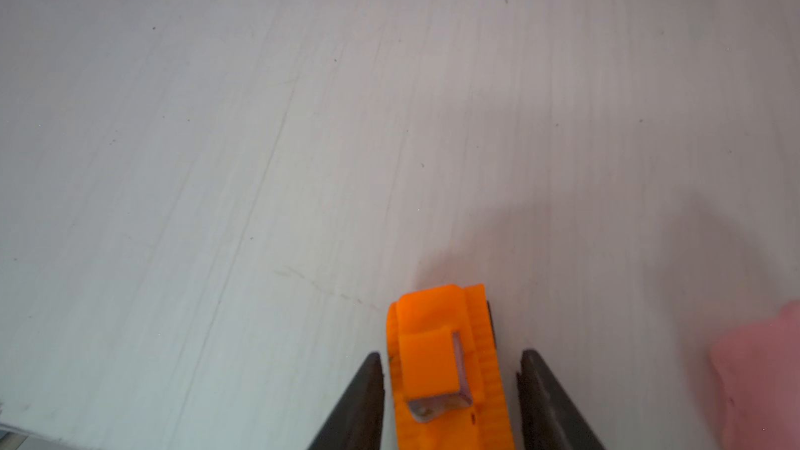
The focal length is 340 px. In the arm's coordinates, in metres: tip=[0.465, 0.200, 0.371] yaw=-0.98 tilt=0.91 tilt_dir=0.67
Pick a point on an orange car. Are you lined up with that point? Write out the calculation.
Orange car: pixel (448, 377)
Spot straight below the gripper: (450, 370)
Offset right in the picture: about 0.002 m
Offset up in the picture: about 0.000 m
Picture right, in the arm's axes = (cos(yaw), sin(yaw)) = (cos(-0.98), sin(-0.98)) = (0.557, -0.830)
Picture up, in the arm's axes = (-sin(yaw), cos(yaw)) = (0.830, 0.557)
Move = offset right * picture right + offset up * picture up = 0.002 * (0.557, -0.830) + 0.000 * (0.830, 0.557) = (0.001, -0.002) m
Goal = tip + move = (0.465, 0.200) + (0.001, -0.002) = (0.466, 0.198) m
Length of the move = sqrt(0.001^2 + (-0.002)^2) = 0.002 m
Lined up (within 0.02 m)? 0.002 < 0.02, so yes
